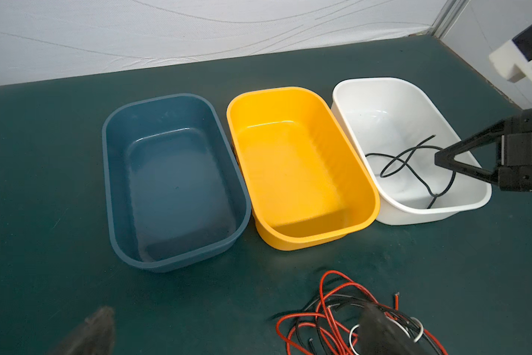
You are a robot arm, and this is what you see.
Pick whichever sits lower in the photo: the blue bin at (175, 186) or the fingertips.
the fingertips

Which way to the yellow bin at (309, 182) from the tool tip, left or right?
right

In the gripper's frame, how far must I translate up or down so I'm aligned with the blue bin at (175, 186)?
down: 3.5 inches

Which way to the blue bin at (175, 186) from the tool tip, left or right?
left

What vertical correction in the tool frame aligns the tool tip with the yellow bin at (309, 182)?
down: 3.5 inches

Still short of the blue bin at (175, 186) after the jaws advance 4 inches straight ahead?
yep

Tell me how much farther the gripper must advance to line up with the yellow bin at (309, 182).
11.4 inches

